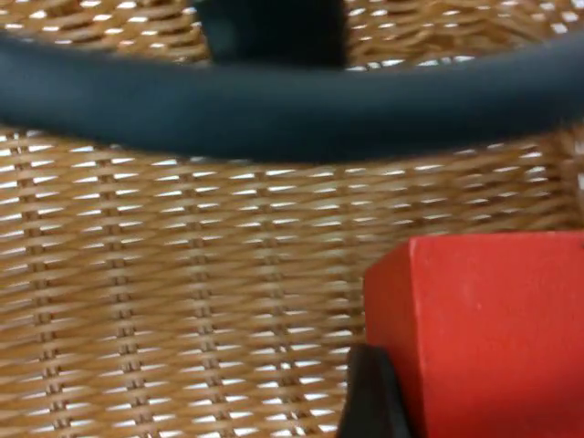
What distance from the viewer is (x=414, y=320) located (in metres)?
0.086

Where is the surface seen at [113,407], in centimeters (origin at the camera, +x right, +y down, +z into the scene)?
(-5.6, 5.5, 17.8)

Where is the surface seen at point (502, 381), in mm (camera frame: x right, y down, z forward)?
(31, 21, 82)

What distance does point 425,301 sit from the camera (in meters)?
0.086

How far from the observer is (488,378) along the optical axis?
82mm

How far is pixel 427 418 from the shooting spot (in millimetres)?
81

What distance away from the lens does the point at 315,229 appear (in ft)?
0.606

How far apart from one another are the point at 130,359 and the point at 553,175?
0.497 feet

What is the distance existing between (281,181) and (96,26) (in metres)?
0.078

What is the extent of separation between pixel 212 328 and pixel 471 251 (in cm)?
11.2

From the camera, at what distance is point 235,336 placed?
0.594 ft

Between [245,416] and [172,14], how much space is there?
133 mm

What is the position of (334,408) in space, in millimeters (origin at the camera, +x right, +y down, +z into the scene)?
(14, 56, 180)

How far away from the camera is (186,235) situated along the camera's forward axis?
18.3 centimetres

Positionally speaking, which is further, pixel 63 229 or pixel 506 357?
pixel 63 229

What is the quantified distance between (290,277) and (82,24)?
0.108m

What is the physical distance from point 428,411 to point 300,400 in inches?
4.09

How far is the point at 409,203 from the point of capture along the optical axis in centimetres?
18.6

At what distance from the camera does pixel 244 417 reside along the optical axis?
0.588 ft

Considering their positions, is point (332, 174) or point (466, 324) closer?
point (466, 324)
